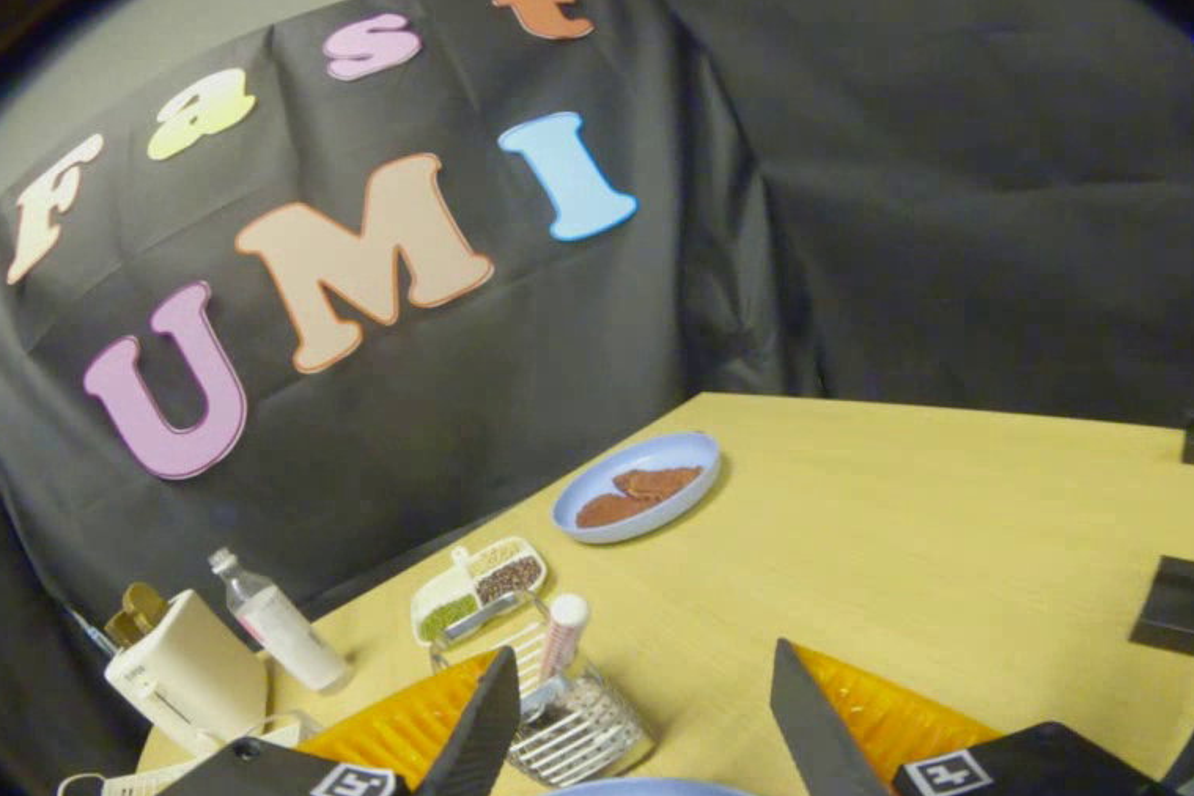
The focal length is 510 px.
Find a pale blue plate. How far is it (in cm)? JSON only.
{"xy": [675, 450], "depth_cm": 62.4}
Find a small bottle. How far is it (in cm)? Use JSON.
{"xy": [255, 600], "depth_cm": 37.0}
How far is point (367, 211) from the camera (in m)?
0.672
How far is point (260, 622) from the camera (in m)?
0.365
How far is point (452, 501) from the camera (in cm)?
82.9
